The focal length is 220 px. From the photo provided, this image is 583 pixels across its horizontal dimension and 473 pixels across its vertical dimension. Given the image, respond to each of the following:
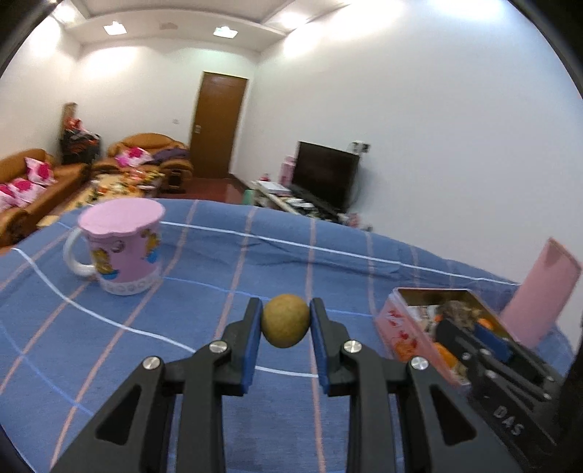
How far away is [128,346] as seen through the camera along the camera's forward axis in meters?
0.141

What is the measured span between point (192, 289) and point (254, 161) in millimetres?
3362

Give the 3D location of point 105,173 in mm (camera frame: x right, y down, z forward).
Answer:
(-2410, -1018, 2141)

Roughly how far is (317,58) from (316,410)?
9.330 feet

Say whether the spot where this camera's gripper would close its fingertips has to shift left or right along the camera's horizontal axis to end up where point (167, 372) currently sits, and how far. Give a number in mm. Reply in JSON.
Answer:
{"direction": "left", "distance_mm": 44}

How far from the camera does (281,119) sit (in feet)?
8.357

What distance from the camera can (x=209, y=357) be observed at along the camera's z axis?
7.2cm

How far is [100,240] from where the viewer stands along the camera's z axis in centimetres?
15.7

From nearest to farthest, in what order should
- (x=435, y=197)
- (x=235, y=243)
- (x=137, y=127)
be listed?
(x=235, y=243), (x=435, y=197), (x=137, y=127)

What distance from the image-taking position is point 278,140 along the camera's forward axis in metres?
2.625

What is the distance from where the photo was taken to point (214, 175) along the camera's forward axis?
4.020 meters

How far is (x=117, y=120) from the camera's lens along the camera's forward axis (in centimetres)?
252.1

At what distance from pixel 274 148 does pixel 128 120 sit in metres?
2.692

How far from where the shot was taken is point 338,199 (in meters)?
1.597

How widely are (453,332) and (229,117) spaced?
443.0 cm

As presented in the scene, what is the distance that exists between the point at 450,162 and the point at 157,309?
56.19 inches

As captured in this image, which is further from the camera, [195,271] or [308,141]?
[308,141]

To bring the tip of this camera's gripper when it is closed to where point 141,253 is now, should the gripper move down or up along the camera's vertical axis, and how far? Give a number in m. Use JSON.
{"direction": "up", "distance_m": 0.030}

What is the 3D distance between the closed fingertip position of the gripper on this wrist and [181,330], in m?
0.113

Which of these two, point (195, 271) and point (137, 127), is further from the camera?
point (137, 127)

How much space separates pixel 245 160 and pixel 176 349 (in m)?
3.865

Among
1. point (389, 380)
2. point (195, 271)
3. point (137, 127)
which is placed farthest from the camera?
point (137, 127)

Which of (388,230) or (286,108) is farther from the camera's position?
(286,108)

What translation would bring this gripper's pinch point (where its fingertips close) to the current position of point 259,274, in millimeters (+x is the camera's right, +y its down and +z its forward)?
(-31, -2, 146)

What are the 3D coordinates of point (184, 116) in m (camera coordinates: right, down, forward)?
(-1.767, -2.334, 3.159)

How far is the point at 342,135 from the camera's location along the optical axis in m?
1.688

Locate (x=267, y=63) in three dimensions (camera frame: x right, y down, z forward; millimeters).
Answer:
(-296, -3188, 2846)
